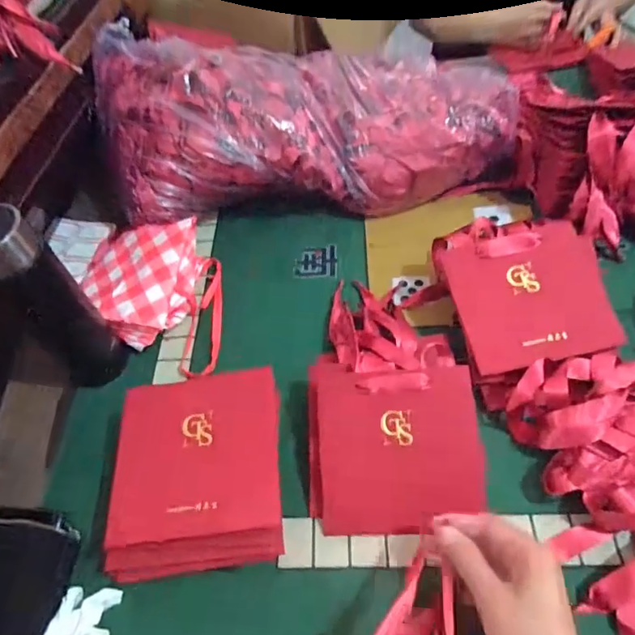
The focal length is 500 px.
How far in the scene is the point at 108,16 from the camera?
662 millimetres

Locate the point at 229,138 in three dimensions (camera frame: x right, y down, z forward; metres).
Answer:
(-0.103, -0.210, 0.584)

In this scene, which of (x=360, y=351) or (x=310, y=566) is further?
(x=360, y=351)

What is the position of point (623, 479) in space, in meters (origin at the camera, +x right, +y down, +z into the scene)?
(0.245, 0.130, 0.400)

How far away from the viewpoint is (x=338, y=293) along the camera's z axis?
57.5 centimetres

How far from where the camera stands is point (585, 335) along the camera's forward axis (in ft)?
1.552

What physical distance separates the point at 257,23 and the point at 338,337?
3.347 feet

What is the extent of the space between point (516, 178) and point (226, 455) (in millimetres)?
501

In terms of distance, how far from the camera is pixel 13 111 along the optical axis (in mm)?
492

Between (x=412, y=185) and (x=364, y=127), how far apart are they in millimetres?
93

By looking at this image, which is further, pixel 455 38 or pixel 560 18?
pixel 455 38

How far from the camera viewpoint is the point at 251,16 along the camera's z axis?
47.24 inches

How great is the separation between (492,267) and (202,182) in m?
0.356

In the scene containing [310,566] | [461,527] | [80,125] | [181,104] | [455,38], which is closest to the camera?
[461,527]

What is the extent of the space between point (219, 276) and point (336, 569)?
34.9cm

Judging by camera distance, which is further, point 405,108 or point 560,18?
point 560,18

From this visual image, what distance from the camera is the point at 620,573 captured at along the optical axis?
38.0 centimetres

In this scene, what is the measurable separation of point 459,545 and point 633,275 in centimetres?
38.7

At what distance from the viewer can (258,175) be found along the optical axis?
61.0 cm

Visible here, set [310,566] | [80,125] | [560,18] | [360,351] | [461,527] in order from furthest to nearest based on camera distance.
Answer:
[560,18] → [80,125] → [360,351] → [310,566] → [461,527]

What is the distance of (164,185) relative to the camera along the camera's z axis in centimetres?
61.3

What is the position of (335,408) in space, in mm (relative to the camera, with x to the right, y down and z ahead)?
(17, 83, 455)

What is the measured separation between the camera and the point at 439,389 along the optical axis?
448 millimetres
